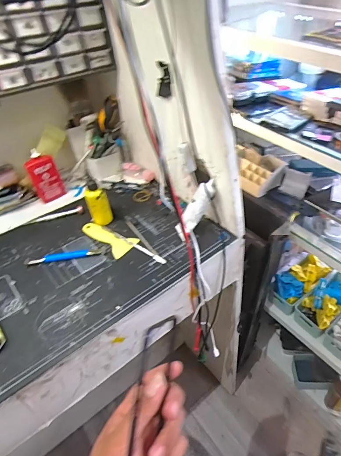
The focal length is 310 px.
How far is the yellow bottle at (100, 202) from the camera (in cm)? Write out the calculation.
Opposite edges: (89, 178), (105, 226)
Real span: about 9.9 cm
Span in pixels = sqrt((105 - 89)^2 + (226 - 178)^2) = 51 px
Distance = focal length * real span / span in pixels = 310 * 9.9 / 51 = 60.2 cm
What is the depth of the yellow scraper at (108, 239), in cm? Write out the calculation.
Opposite edges: (81, 229), (133, 247)
Real span: about 10.6 cm
Span in pixels = sqrt((133 - 81)^2 + (247 - 229)^2) = 55 px
Distance = focal length * real span / span in pixels = 310 * 10.6 / 55 = 59.7 cm
